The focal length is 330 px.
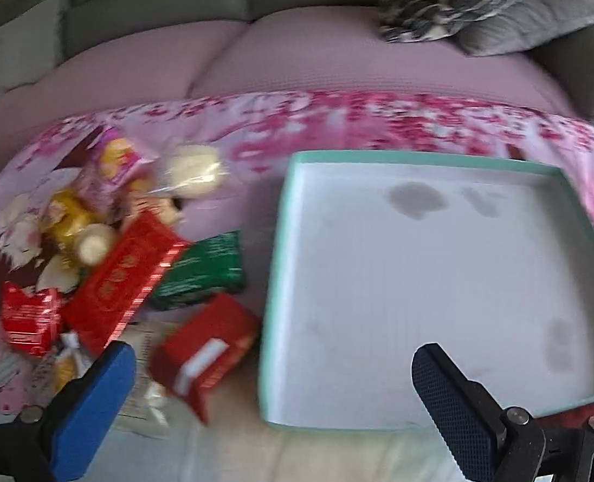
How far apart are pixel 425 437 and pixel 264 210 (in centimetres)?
22.7

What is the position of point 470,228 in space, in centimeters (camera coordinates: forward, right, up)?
(26.7, 15.4, 1.2)

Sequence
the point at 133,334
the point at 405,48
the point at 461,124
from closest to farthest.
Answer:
the point at 133,334, the point at 461,124, the point at 405,48

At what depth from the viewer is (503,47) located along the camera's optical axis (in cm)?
46.0

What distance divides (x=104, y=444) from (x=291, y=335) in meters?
0.16

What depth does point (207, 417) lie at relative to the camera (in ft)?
0.58

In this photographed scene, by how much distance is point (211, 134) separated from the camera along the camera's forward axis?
38.9 cm

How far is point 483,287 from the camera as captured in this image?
23.1 cm

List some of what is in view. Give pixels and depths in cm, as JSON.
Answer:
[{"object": "large red box", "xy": [127, 279], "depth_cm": 22.7}, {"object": "small red box", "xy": [205, 352], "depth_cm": 19.2}, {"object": "shallow teal-rimmed tray", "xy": [438, 277], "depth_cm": 24.1}, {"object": "green pack", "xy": [205, 271], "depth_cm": 23.6}]

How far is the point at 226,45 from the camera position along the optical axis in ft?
2.43

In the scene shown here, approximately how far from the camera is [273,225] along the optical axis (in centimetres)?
28.9

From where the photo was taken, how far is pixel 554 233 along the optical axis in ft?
0.83

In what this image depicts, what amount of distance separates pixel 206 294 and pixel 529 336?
0.25m

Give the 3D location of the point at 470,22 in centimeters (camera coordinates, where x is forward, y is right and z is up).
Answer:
(45.7, 32.9, 40.2)

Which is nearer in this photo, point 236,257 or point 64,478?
point 64,478

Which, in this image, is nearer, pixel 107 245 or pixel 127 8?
pixel 107 245

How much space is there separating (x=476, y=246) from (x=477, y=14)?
0.48 metres

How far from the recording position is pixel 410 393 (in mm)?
191
